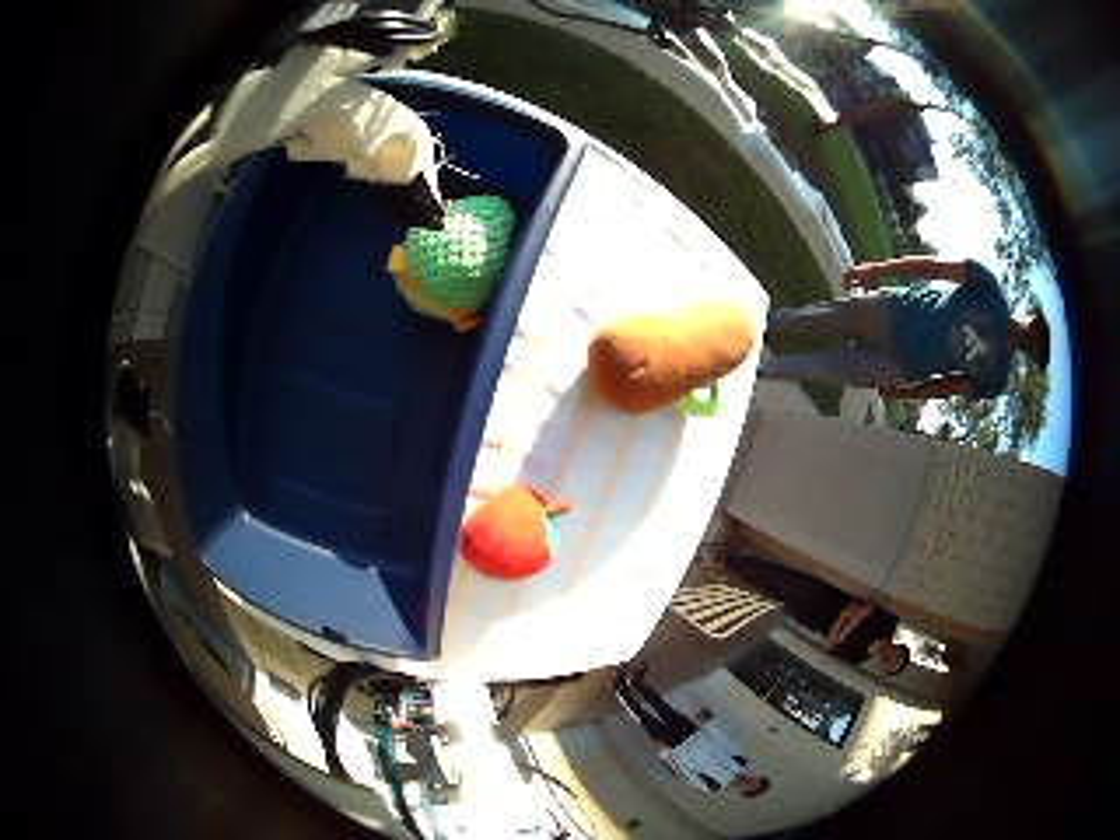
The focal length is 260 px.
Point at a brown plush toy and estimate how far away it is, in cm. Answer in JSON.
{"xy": [649, 358], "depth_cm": 19.8}
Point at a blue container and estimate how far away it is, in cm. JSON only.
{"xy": [379, 432], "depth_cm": 17.9}
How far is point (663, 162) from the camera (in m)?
1.19
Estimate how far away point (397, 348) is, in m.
0.18
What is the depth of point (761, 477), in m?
1.44
